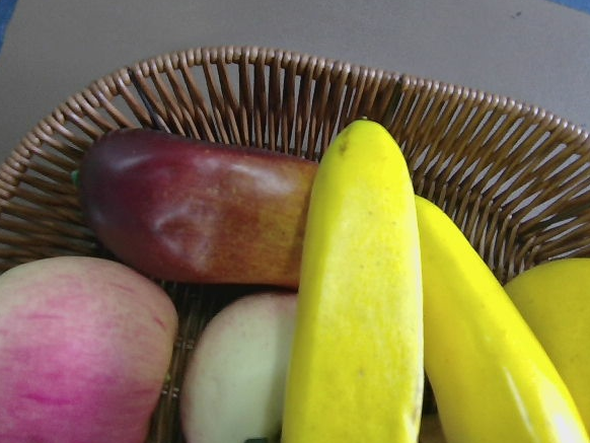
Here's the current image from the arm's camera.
| the spot at (546, 268) depth estimate | 190 mm. |
| camera depth of the spot at (135, 214) | 167 mm. |
| sensor-to-spot at (381, 14) distance | 232 mm. |
| shallower of the spot at (430, 23) and the spot at (190, 140) | The spot at (190, 140). |
| range to the spot at (432, 16) | 233 mm. |
| sensor-to-spot at (241, 342) distance | 163 mm. |
| true distance the spot at (241, 342) to the spot at (135, 214) | 59 mm. |
